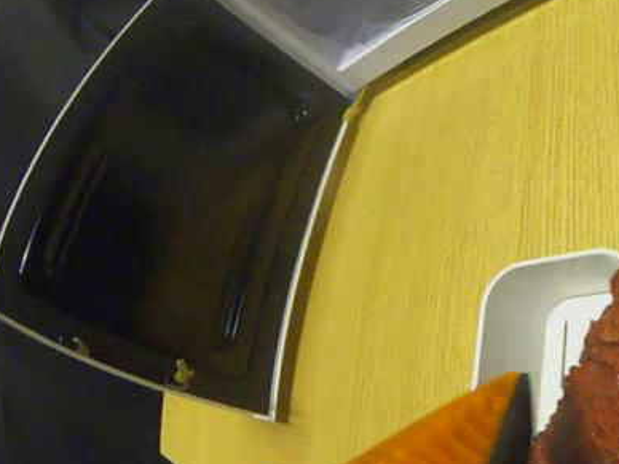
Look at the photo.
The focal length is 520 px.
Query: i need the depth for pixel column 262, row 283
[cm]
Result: 42.9 centimeters
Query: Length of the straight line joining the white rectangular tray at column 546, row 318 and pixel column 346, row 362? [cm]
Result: 18.3 centimeters
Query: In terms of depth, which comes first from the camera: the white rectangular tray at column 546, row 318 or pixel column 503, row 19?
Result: the white rectangular tray at column 546, row 318
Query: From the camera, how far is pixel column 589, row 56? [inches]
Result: 10.7 inches
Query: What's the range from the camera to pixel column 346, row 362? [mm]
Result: 365 millimeters
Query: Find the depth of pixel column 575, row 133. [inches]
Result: 10.1 inches
